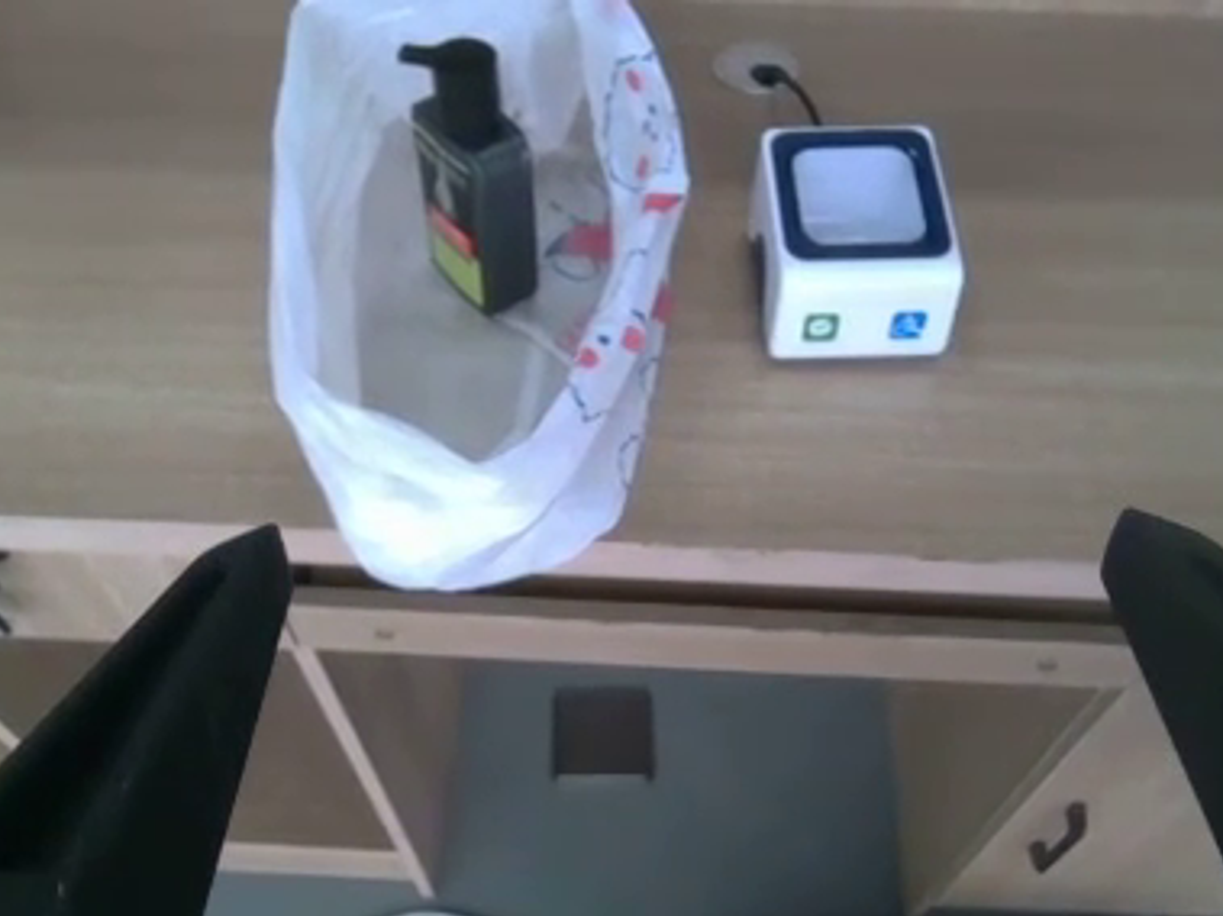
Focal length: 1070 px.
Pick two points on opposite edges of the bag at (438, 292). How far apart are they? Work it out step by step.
Actual size ≈ 17.6 cm
Edge pixels: (273, 289), (667, 298)
Apparent size = √((667 − 273)² + (298 − 289)²) = 394 px
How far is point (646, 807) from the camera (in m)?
1.174
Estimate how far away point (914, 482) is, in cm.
51.5
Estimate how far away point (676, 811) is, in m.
1.171
